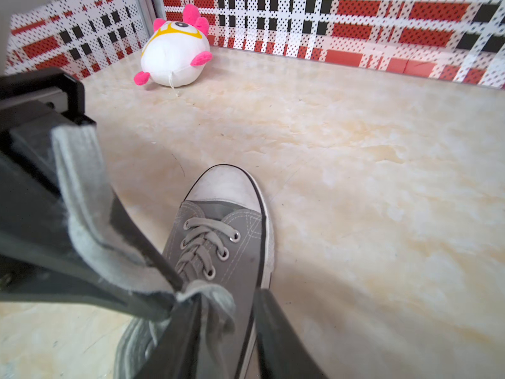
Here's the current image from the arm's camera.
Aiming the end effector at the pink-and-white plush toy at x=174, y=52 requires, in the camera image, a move up.
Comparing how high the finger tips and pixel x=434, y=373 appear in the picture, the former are higher.
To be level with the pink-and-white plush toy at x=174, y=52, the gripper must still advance 34.1 cm.
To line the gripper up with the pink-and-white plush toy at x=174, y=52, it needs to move 8.6 cm to the left.
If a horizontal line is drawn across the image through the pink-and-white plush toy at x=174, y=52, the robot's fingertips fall below it.
